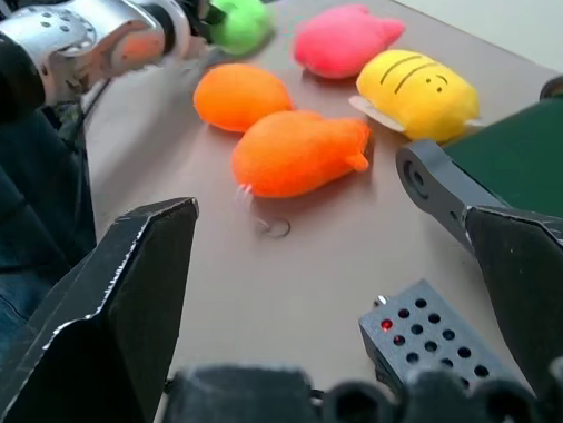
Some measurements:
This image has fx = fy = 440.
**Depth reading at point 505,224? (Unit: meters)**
It's about 0.084 m away.

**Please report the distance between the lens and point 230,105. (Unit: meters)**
Around 0.383 m.

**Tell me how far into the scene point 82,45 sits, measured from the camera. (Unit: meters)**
Its depth is about 0.343 m.

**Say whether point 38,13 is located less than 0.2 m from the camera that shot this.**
Nope

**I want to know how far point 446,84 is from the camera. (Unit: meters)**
Estimated at 0.305 m.

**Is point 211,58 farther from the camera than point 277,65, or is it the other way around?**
I think point 211,58.

